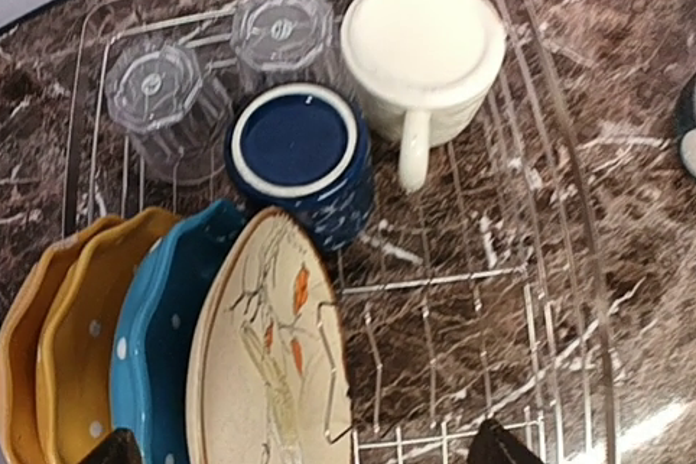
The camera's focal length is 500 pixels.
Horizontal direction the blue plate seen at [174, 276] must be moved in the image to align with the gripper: right.
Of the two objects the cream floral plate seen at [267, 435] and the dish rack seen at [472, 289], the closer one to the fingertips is the cream floral plate.
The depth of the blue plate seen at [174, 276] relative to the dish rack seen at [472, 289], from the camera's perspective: closer.
